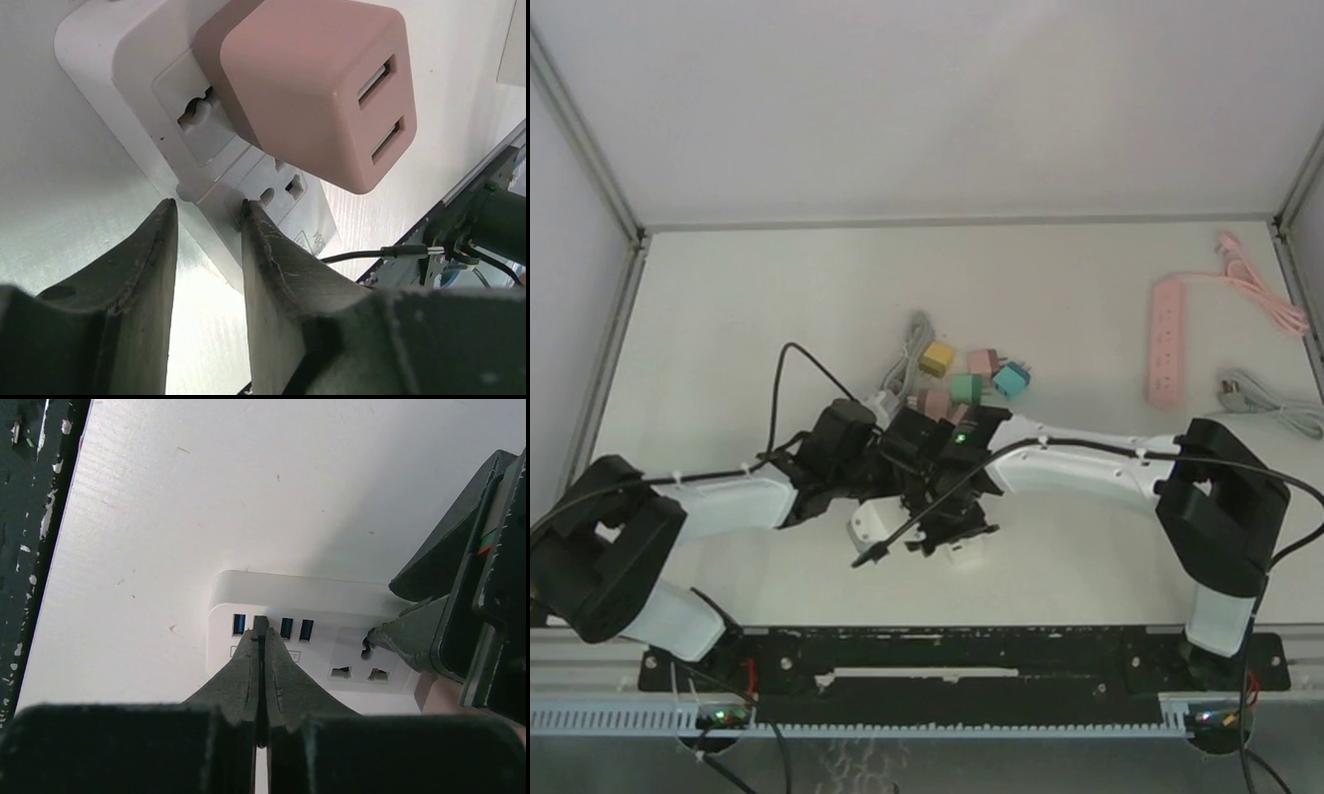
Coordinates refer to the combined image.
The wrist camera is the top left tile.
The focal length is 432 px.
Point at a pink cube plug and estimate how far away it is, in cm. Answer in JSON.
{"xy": [311, 99], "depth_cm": 8.5}
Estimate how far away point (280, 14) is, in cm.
9.7
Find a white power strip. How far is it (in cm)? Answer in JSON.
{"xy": [127, 34], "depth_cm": 9.5}
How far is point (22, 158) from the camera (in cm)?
12.2
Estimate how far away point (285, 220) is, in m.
0.162
